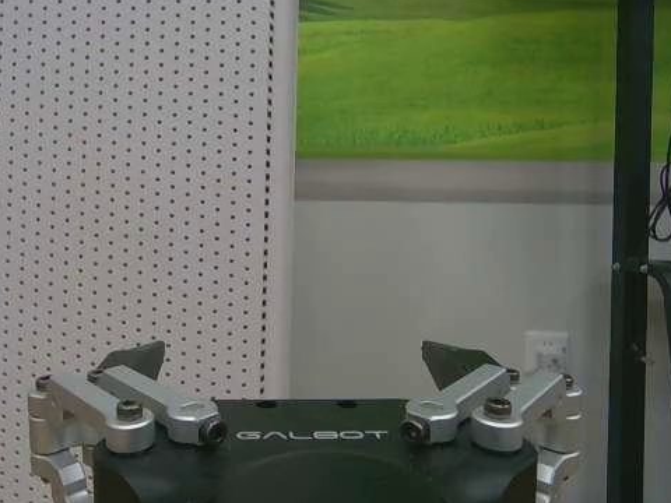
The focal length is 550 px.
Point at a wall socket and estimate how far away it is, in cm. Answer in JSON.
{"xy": [545, 347], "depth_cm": 108.6}
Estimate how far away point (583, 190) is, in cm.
109.4
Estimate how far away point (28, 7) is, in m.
0.63
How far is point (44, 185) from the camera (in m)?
0.62
